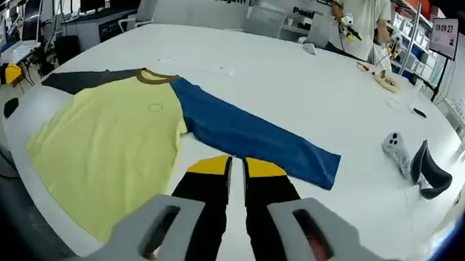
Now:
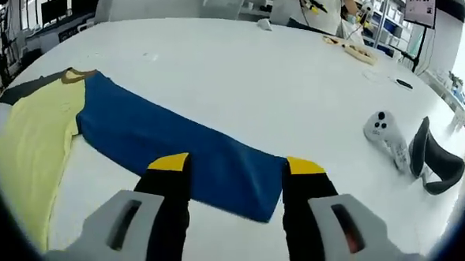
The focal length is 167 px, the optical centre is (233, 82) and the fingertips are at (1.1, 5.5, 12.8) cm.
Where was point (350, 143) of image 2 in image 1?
[372, 152]
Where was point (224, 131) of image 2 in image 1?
[301, 135]
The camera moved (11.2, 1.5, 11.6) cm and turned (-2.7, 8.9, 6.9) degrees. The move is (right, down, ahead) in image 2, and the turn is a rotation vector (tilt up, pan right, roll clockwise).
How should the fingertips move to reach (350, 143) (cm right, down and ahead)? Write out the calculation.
In image 1: (372, 152)
Lens distortion: too large to triangulate
Depth ≈ 20.6 cm
Right of the camera ≈ 18.8 cm
Down from the camera ≈ 9.9 cm
Offset = (right, down, depth) − fingertips = (18.8, 9.9, 20.6) − (1.1, 5.5, 12.8) = (17.7, 4.4, 7.8) cm
Between the fingers? no
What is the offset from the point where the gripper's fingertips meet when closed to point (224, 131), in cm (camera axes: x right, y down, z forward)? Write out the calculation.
In image 1: (301, 135)
Lens distortion: too large to triangulate
Depth ≈ 22.2 cm
Right of the camera ≈ -1.2 cm
Down from the camera ≈ 6.8 cm
Offset = (right, down, depth) − fingertips = (-1.2, 6.8, 22.2) − (1.1, 5.5, 12.8) = (-2.3, 1.3, 9.4) cm
Between the fingers? no
